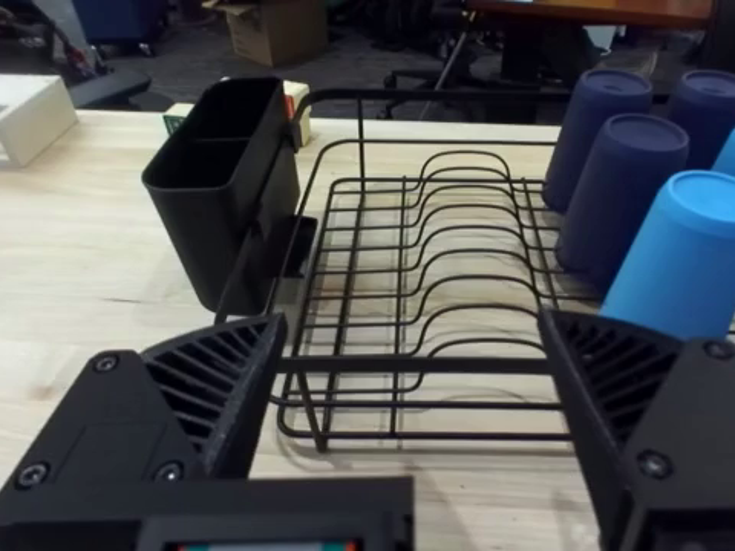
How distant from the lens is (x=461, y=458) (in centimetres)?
31.3

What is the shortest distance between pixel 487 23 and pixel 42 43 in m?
1.13

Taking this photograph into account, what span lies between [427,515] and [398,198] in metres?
0.30

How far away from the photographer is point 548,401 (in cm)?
33.7

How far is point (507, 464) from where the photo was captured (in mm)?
308

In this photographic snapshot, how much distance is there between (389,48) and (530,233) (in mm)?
3203

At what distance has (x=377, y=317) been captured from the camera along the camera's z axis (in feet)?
1.30

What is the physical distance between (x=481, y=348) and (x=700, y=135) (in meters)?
0.23

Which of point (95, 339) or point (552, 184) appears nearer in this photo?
point (95, 339)

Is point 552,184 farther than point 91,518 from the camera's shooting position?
Yes

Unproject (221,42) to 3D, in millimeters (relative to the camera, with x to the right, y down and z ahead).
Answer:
(-912, -1469, 3565)

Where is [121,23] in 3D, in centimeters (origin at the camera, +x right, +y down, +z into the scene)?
(-142.3, -146.9, 333.9)

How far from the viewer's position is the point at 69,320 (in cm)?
41.4

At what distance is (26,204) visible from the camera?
1.757ft

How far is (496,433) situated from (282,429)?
11.8 centimetres

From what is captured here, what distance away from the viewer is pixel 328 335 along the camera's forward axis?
388mm

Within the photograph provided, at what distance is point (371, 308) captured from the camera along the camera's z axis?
0.41 meters

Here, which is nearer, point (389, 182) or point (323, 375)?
point (323, 375)

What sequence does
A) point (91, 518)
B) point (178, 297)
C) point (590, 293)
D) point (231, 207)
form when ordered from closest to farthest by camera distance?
point (91, 518) < point (231, 207) < point (590, 293) < point (178, 297)

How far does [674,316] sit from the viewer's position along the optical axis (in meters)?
0.30

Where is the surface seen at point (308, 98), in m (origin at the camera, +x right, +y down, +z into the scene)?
(-0.048, -0.147, 0.468)

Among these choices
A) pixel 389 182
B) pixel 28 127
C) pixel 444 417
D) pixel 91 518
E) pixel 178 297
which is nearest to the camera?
pixel 91 518
